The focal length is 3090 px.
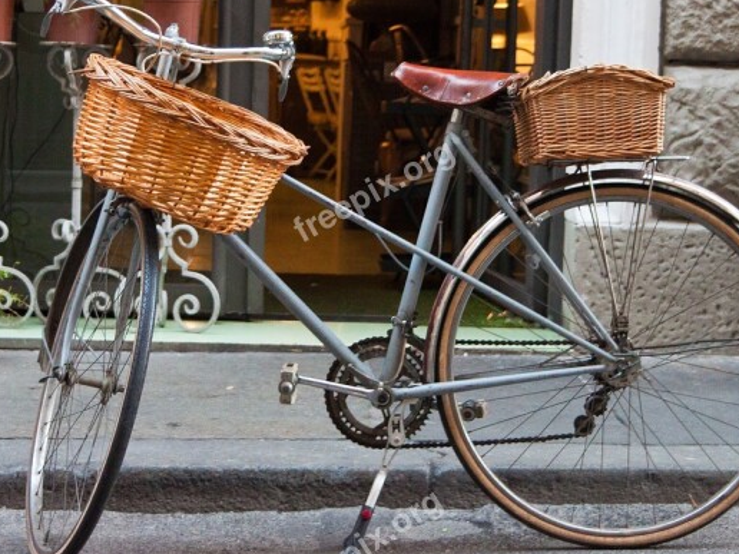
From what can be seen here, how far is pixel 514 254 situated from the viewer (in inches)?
317

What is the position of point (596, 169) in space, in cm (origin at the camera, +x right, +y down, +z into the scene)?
(58, -27, 784)

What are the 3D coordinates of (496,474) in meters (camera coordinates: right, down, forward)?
(0.33, 0.52, 8.18)

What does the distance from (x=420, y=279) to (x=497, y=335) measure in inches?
124

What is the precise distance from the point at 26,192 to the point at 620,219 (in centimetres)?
430

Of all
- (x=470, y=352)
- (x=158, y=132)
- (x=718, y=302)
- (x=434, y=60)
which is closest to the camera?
(x=158, y=132)

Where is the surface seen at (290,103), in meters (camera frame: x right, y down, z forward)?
(-0.53, -1.14, 20.44)

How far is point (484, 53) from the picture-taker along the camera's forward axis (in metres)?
13.6

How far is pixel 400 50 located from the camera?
16818 mm

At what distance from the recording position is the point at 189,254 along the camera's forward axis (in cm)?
1228

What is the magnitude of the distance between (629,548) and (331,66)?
477 inches

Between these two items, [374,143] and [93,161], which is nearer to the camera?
[93,161]

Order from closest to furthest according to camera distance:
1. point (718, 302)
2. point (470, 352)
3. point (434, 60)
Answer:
point (470, 352)
point (718, 302)
point (434, 60)

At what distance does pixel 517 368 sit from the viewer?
787 centimetres

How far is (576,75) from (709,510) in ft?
4.09

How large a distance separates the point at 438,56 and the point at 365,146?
5.55ft

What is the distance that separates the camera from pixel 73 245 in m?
7.56

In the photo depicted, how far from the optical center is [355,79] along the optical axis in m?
18.0

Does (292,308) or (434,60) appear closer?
(292,308)

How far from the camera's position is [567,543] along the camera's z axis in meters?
7.88

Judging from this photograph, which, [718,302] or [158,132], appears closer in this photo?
[158,132]

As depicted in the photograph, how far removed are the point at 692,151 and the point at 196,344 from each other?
6.58ft

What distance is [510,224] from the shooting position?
7662mm
